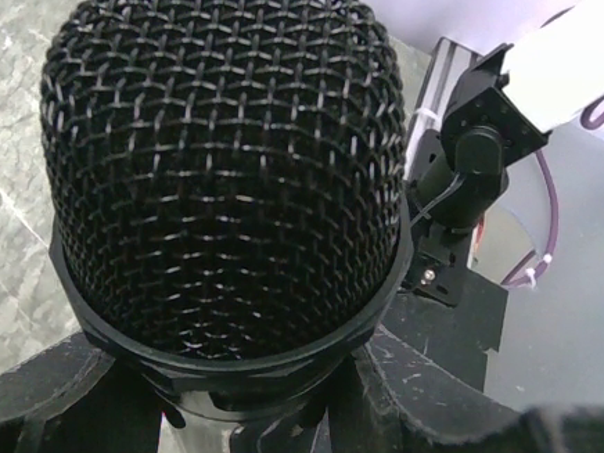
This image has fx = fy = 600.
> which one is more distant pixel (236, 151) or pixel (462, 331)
Pixel (462, 331)
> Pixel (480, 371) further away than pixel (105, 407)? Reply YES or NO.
YES
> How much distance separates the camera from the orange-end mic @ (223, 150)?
2.5 inches
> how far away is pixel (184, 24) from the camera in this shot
2.6 inches
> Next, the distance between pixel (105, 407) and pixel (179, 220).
1.0 inches
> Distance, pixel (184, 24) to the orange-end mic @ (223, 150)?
0.6 inches
